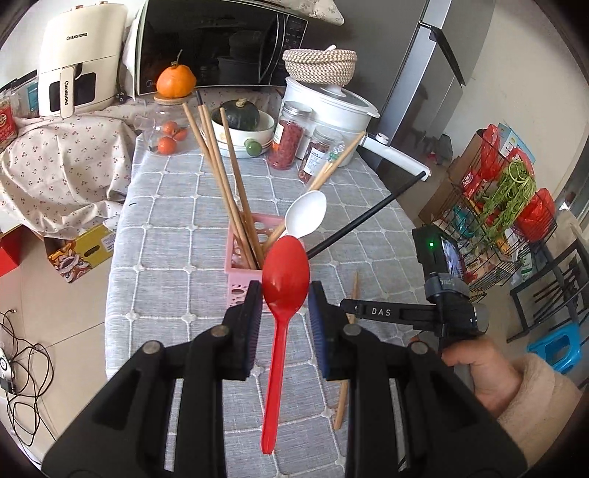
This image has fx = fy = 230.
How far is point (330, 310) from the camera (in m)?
0.09
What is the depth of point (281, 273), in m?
0.12
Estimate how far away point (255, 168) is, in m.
0.46
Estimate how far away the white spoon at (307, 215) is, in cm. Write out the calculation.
Physical span ~ 3.5 cm
Endpoints: (287, 210), (323, 219)
Span in the image = sqrt((323 - 287)**2 + (219 - 210)**2) = 37 px
Depth = focal length * physical span / span in the image = 230 * 3.5 / 37 = 21.8 cm
